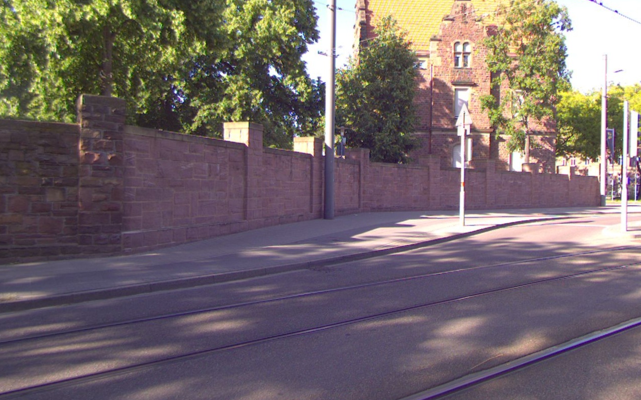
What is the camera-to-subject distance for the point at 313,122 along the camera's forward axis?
34570mm

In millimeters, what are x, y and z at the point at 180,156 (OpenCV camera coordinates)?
(-2980, -908, 10706)

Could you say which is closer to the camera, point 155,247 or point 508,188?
point 155,247

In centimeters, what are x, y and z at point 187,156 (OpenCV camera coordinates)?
(-290, -91, 1091)

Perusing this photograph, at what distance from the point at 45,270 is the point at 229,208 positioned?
17.6 ft

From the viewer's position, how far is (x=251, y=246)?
10.1 m

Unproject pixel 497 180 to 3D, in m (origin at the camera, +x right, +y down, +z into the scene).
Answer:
(10.17, -1.10, 28.23)

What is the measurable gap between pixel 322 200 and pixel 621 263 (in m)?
9.49

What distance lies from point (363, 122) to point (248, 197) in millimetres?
13710

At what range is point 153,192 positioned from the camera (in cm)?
997

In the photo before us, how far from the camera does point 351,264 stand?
9.18 meters

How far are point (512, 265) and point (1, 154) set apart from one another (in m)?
9.06

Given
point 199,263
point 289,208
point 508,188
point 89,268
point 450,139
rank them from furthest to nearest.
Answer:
point 450,139, point 508,188, point 289,208, point 199,263, point 89,268

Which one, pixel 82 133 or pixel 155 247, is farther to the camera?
pixel 155 247

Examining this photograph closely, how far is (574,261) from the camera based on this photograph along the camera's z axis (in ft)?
31.7

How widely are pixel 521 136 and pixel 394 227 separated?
29.0 meters

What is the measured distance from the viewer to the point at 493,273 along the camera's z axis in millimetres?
8387

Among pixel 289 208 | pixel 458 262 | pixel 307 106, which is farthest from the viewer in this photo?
pixel 307 106

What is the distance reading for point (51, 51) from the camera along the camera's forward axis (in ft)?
49.2

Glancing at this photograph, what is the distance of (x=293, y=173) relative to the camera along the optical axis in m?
15.7

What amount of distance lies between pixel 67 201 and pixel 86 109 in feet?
5.16

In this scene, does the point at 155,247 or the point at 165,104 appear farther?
the point at 165,104

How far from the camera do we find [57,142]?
28.6ft
